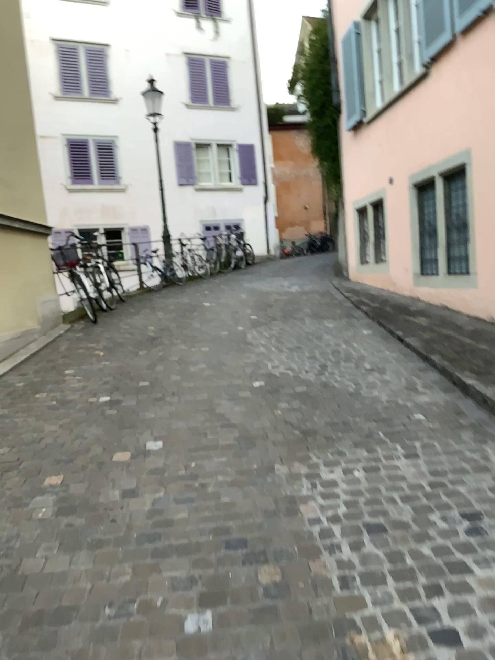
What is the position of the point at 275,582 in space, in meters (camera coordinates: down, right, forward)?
(0.94, 0.11, 2.00)

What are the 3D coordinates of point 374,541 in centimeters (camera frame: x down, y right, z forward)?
(87, 51, 219)

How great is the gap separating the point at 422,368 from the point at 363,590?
2735 millimetres

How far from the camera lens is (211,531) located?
7.66ft

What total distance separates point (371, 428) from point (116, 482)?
1.50 m

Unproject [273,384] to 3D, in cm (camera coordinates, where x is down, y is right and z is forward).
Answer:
(47, 21, 423)

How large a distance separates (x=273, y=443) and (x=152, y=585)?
129cm

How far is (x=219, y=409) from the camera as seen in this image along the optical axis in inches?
148

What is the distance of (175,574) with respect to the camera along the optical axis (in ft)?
6.78

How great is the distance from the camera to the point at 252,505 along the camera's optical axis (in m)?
2.52

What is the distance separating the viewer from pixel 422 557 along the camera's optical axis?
2.08 meters

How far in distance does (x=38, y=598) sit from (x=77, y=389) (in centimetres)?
245

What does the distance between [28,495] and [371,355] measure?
300 cm

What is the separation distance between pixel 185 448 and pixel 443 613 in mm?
1698

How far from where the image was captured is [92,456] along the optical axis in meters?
3.10

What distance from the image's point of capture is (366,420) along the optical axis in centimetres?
342

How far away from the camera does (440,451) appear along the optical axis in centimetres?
292

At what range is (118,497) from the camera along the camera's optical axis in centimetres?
263
